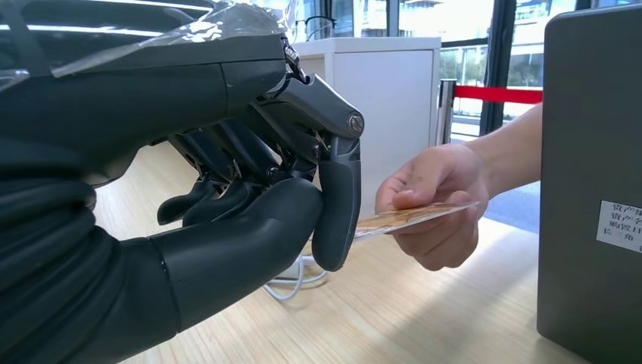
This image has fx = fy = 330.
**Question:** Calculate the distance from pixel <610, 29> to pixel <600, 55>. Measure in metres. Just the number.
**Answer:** 0.010

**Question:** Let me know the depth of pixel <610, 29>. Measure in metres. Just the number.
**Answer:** 0.127

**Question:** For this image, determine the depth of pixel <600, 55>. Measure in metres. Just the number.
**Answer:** 0.133

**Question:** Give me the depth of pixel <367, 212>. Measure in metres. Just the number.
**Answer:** 0.447

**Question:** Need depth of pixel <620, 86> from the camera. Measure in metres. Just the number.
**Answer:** 0.135

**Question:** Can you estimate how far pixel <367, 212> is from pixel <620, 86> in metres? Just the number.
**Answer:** 0.328

